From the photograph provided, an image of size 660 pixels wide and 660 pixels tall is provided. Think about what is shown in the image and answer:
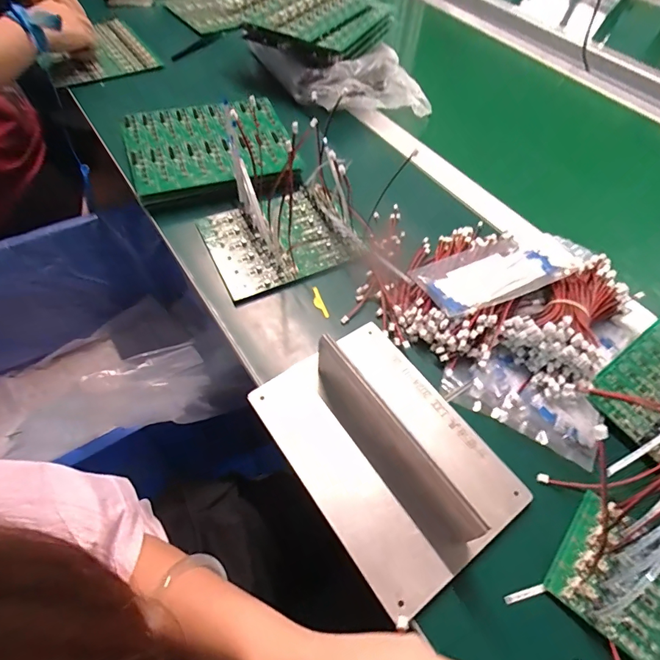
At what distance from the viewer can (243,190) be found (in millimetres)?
458

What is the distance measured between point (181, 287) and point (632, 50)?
1382 mm

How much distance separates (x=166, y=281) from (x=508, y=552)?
0.732m

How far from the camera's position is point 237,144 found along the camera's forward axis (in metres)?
0.490

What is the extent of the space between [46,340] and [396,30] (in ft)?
3.688

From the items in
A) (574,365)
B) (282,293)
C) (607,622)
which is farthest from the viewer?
(282,293)

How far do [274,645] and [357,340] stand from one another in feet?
0.791

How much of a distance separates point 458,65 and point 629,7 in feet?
1.538

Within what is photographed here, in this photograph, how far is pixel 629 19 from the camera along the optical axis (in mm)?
1093

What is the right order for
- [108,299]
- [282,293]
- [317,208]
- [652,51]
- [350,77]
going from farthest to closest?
[652,51] → [108,299] → [350,77] → [317,208] → [282,293]

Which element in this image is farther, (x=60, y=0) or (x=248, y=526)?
(x=60, y=0)

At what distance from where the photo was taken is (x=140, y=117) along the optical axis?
0.524m

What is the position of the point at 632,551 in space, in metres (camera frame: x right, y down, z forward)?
(0.220, 0.162, 0.291)

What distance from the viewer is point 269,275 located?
421 millimetres

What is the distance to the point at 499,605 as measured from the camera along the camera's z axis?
279 mm

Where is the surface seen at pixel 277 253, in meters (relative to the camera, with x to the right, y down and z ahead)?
(-0.056, -0.083, 0.432)

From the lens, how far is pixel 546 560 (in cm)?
29.4

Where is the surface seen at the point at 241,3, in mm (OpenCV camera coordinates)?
(-131, -481, 587)

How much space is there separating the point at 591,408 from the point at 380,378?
188 mm

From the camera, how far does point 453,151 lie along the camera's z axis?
4.091 ft

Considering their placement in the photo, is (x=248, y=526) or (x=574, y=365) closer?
(x=574, y=365)

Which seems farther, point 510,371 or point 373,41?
point 373,41

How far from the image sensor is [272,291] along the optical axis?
1.379 feet
